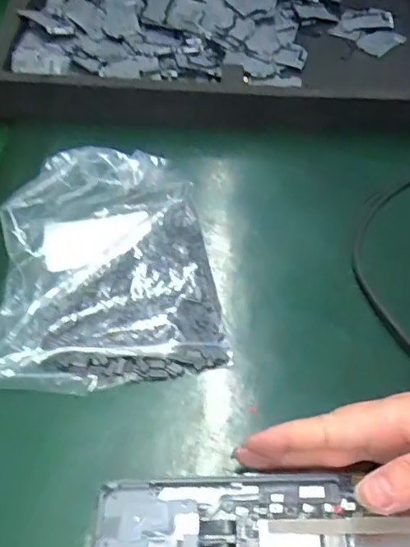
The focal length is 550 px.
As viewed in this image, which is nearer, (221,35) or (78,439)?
(78,439)

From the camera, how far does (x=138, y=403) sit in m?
0.346

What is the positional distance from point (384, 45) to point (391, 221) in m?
0.219

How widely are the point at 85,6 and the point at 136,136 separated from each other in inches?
5.90

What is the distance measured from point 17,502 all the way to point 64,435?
0.137 feet

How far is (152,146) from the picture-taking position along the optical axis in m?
0.483

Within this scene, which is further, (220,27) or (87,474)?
(220,27)

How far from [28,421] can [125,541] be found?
9.9 centimetres

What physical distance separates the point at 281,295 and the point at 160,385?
0.107 metres

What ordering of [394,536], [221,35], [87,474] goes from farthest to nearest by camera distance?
1. [221,35]
2. [87,474]
3. [394,536]

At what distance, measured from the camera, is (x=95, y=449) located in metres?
0.330

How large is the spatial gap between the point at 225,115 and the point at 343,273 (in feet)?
0.551

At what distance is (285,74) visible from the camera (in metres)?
0.505

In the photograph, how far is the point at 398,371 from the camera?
0.362 meters

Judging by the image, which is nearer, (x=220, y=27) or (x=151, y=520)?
(x=151, y=520)

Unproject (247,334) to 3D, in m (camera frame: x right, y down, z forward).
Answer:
(0.029, 0.042, 0.376)

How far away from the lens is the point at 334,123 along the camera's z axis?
1.531ft

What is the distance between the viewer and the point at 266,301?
0.387 m

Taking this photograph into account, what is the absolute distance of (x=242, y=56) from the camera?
0.507m

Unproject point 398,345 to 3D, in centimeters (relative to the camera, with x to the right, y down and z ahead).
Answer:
(13.3, 4.9, 37.2)

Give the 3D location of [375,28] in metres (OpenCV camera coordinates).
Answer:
(0.176, -0.253, 0.548)

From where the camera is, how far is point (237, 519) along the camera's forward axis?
0.282 m

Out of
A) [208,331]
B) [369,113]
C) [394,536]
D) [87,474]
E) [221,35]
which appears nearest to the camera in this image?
[394,536]
